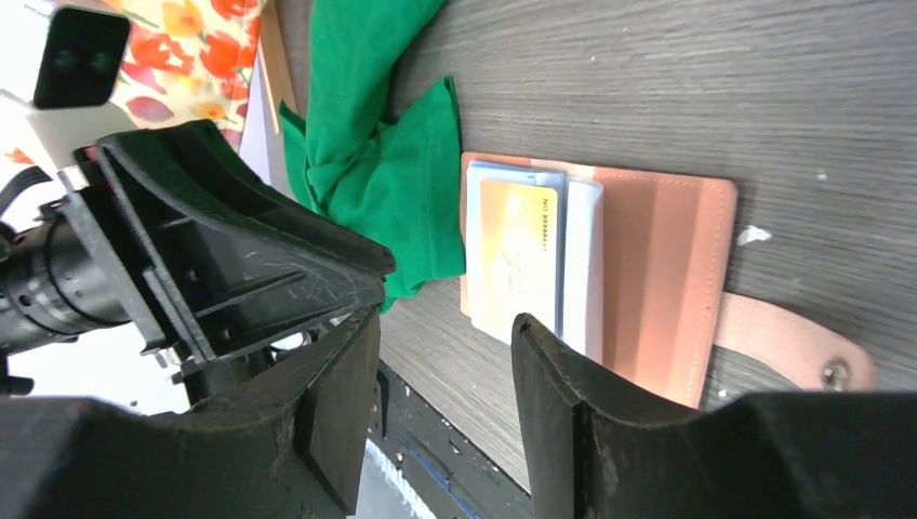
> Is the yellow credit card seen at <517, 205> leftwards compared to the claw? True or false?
False
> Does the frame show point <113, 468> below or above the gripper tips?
Below
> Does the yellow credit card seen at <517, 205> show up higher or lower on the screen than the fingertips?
Higher
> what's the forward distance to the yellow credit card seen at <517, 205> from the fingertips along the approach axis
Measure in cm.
9.4 centimeters
